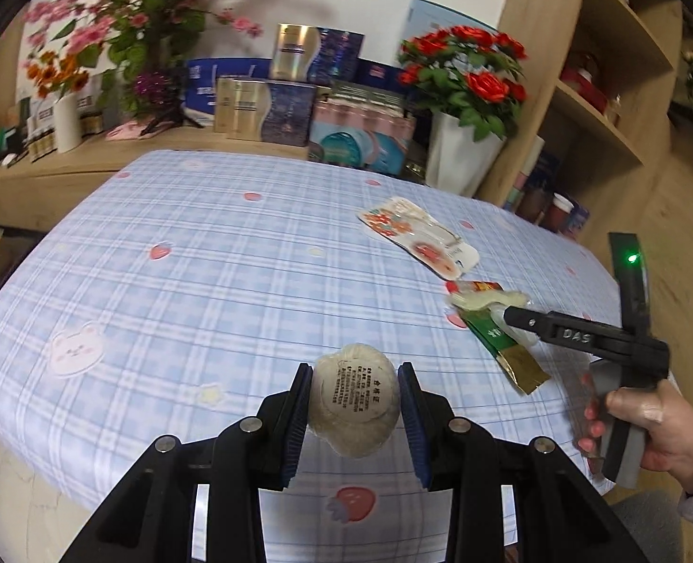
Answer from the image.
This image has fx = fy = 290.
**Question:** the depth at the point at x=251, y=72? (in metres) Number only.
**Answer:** 0.624

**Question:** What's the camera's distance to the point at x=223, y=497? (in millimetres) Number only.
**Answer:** 46

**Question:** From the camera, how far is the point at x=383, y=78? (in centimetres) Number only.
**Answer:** 63.6

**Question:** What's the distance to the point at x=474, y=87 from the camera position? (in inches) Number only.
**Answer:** 15.7

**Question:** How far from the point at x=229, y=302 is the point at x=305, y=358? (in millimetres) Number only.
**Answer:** 85

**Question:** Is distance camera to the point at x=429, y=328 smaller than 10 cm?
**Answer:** No.

